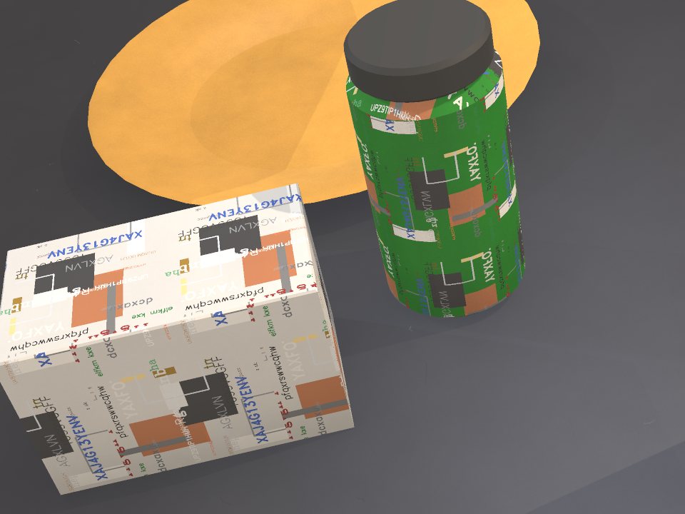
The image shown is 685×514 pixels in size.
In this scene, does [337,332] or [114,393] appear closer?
[114,393]

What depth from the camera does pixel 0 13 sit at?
82.5 cm

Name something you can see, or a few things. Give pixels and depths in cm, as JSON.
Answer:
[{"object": "plate", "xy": [254, 97], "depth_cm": 67.4}, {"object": "box", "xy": [172, 340], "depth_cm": 43.7}]

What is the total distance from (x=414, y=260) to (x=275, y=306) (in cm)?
8.2

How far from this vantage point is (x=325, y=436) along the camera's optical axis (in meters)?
0.479

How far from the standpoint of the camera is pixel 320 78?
677mm

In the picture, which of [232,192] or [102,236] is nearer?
[102,236]

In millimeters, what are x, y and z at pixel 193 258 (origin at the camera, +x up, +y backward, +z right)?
(0, -459, -57)

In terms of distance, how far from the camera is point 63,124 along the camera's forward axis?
2.291 feet

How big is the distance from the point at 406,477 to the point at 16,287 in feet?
0.549

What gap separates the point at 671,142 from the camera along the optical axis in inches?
22.86

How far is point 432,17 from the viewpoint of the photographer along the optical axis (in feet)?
1.505

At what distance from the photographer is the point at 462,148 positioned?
45.4cm

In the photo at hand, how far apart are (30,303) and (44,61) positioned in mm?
344

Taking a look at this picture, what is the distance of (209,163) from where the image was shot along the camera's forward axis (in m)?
0.628

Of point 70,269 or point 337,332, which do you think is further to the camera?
point 337,332

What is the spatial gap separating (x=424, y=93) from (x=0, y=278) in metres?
0.265

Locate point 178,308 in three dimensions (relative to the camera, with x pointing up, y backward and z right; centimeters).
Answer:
(-1.9, -43.8, -6.0)
